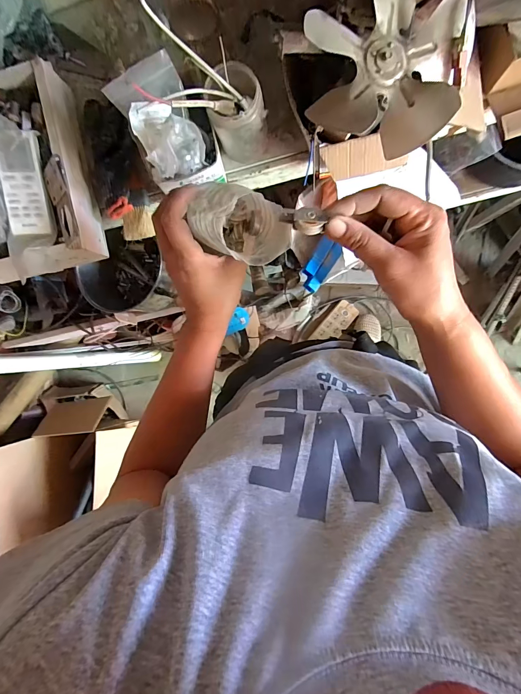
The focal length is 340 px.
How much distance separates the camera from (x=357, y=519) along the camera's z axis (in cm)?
19.4

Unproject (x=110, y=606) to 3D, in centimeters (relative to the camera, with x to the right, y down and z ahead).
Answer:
(-6.9, 11.9, 15.6)

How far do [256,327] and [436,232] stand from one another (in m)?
1.02

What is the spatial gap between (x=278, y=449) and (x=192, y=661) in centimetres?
11.6

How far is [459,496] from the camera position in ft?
0.67

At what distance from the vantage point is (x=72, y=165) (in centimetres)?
44.4

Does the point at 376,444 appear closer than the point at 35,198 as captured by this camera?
Yes

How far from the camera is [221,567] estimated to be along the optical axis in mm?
170

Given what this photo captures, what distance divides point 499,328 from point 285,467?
1.32m

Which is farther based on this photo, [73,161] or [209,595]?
[73,161]

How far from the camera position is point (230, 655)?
5.50 inches

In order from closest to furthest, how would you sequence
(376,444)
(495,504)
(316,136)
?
(495,504)
(376,444)
(316,136)

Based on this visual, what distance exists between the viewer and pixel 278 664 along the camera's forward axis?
0.456ft

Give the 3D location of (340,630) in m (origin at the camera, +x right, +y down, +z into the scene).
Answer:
(0.035, 0.125, 0.150)

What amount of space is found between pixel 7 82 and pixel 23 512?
1304 millimetres

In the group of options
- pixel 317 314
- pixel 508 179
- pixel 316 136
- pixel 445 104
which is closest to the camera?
pixel 445 104

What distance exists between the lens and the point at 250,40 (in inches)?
17.33

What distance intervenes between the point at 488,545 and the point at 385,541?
0.06 m

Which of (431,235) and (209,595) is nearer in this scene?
(209,595)

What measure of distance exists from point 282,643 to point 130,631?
0.214 ft

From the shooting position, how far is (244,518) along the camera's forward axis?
0.20 metres

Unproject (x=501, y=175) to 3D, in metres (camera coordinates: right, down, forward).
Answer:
(0.518, -0.369, 0.734)

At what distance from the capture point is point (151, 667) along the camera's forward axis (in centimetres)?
14.3
